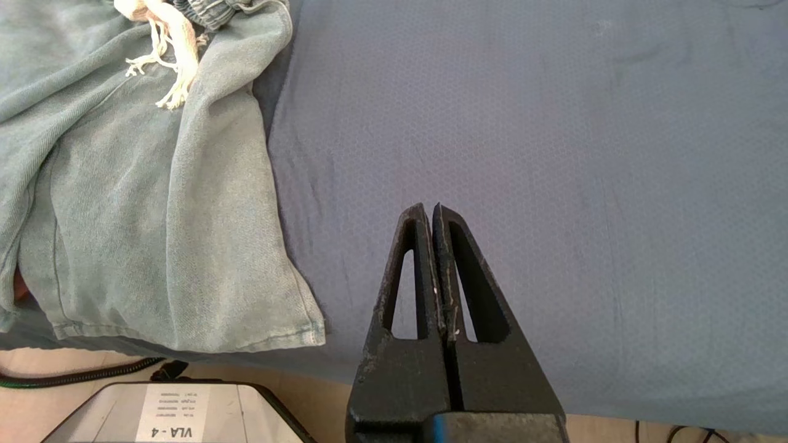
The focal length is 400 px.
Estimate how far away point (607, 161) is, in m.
0.367
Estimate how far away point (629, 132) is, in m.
0.376
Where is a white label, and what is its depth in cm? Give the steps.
Position in the image: (173, 414)
Opposite edges: (141, 413), (206, 413)
Size in the image = 206 − 141 = 65 px
Real size ≈ 12.1 cm
Depth = focal length × real size / size in the image = 400 × 12.1 / 65 = 74.5 cm
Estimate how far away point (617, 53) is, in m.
0.408
